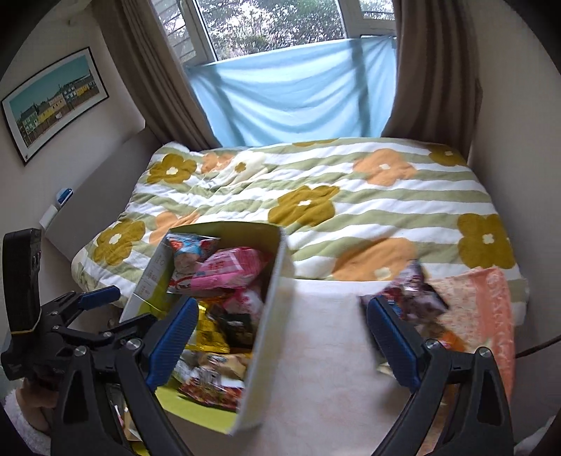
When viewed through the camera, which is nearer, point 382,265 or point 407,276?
point 407,276

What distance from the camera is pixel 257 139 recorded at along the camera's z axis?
138.1 centimetres

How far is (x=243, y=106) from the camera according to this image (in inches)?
47.50

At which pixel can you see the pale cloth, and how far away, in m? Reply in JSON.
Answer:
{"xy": [326, 351], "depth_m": 0.300}

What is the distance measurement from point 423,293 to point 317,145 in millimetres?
954

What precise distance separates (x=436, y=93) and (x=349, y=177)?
0.774 metres

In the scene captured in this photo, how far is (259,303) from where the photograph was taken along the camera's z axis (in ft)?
1.017

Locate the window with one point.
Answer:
[275, 26]

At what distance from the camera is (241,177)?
3.296ft

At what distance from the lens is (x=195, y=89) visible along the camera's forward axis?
1.128 metres

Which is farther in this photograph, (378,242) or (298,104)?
(298,104)

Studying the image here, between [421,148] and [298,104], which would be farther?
[298,104]

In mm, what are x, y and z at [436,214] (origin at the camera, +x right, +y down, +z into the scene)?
(537, -86, 602)

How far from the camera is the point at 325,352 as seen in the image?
0.299 m

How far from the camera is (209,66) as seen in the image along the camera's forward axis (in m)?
0.996

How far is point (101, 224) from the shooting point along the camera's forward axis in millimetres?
880

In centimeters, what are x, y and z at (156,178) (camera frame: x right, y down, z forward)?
(-69.9, -34.1, 102.5)

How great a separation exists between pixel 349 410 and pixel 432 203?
719 mm

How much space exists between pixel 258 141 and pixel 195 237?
1.224 meters
